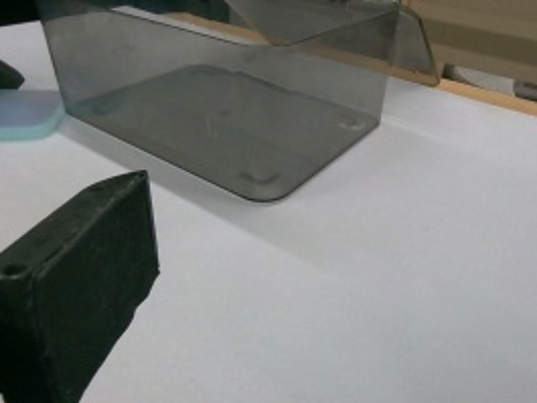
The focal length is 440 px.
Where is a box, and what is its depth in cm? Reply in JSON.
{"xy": [221, 65], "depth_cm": 23.6}
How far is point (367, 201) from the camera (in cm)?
28.0
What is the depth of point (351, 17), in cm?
36.7
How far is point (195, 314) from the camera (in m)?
0.198
